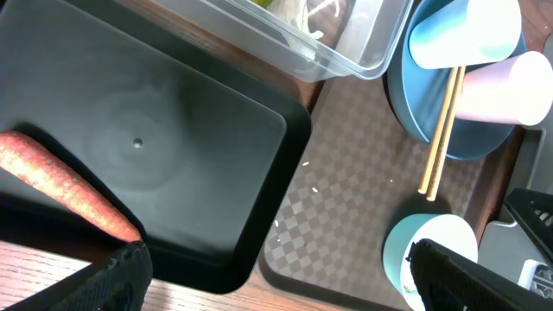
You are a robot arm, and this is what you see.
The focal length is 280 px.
The spot at (212, 263) sits 28 cm from the camera.
The straight-line distance between the spot at (271, 249) and the spot at (212, 263) is 6 cm.
In the comparison between the spot at (301, 165) and the spot at (441, 290), the closer to the camera is the spot at (441, 290).
The distance between the camera and the spot at (47, 210) comes out to 23 cm.
The spot at (271, 249) lies at roughly 30 cm from the camera.
Between the spot at (236, 79) and the spot at (504, 246), the lens is nearest to the spot at (236, 79).
The direct distance between the spot at (301, 165) and the spot at (504, 246) works out to 32 cm.
The spot at (441, 290) and the spot at (236, 79) are 22 cm apart.
